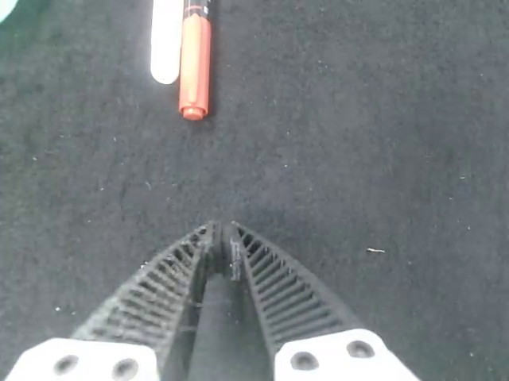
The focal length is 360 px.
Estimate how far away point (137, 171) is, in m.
0.145
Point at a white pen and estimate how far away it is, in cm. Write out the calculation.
Pixel: (165, 47)
Opposite edges: (150, 40), (180, 42)
Apparent size = sqrt((180 - 150)^2 + (42 - 40)^2) = 30 px
Real size: about 1.3 cm
Distance = focal length * real size / apparent size = 360 * 1.3 / 30 = 15.6 cm
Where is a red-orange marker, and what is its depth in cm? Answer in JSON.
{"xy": [194, 68], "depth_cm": 14.7}
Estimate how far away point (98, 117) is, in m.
0.146
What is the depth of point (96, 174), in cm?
14.3
